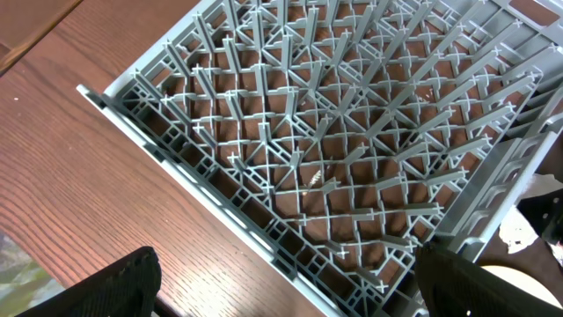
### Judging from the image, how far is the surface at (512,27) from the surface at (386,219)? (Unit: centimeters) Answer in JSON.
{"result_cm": 34.0}

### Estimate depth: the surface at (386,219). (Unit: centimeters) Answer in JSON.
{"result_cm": 38.9}

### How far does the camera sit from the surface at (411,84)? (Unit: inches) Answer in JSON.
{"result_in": 15.9}

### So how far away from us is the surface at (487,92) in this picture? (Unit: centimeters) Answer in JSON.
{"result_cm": 43.6}

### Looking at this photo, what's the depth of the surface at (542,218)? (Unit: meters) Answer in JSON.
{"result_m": 0.318}

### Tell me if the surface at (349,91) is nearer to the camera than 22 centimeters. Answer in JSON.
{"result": false}

